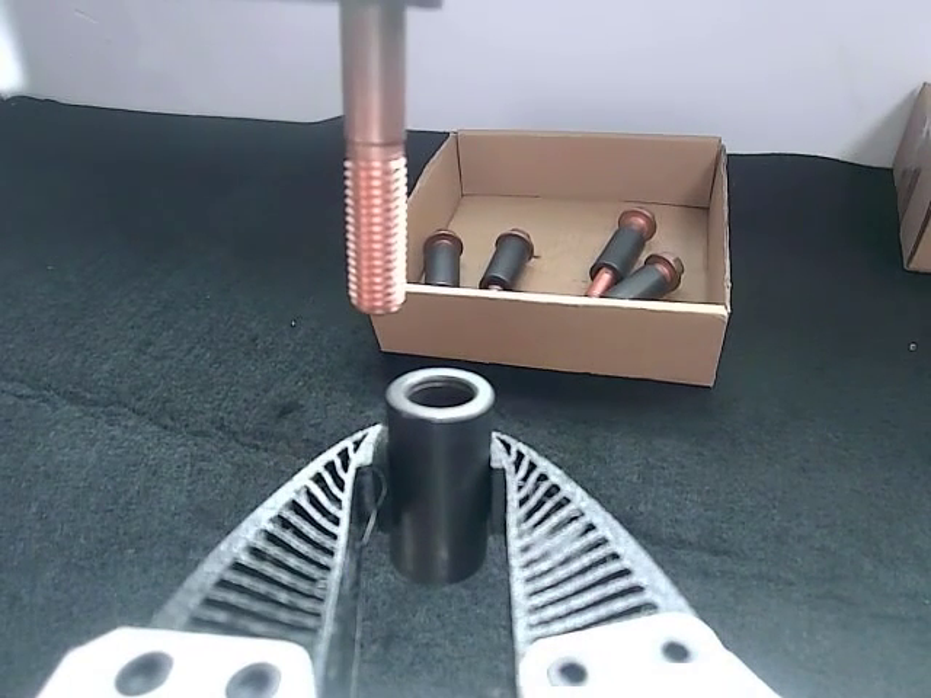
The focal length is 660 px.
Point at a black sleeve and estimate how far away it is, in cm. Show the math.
Pixel: (437, 487)
Edges: (433, 585), (441, 369)
Size in pixels = √((441 - 433)² + (585 - 369)²) = 216 px
Real size ≈ 4.0 cm
Depth = focal length · real size / size in pixels = 660 · 4.0 / 216 = 12.2 cm
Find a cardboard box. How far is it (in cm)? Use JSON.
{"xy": [560, 330], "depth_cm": 27.7}
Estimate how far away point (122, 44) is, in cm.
55.6
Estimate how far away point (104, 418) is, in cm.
31.4
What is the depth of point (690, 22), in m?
0.391
